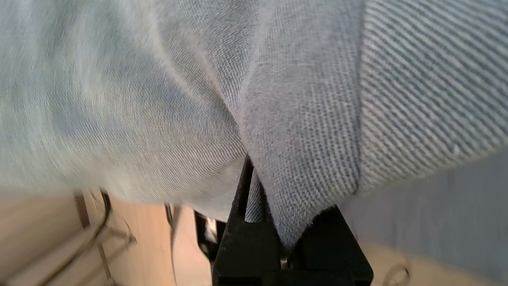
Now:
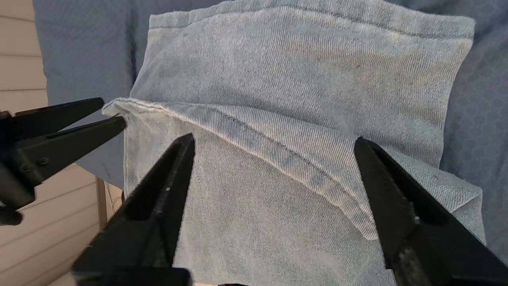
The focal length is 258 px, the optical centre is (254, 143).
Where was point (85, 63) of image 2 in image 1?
out of view
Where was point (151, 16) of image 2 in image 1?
out of view
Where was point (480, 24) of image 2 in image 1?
out of view
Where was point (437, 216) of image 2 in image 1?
on the gripper
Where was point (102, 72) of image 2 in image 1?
out of view
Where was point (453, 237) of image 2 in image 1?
on the gripper
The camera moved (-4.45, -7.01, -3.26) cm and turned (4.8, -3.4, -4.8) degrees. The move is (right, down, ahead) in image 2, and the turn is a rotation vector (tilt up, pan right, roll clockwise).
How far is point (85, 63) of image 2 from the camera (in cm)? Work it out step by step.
Same point in image 1: out of view, so can't triangulate
Depth by eye ~ 33.0 cm
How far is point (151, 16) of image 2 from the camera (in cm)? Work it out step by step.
Same point in image 1: out of view, so can't triangulate
Depth by eye ~ 24.6 cm
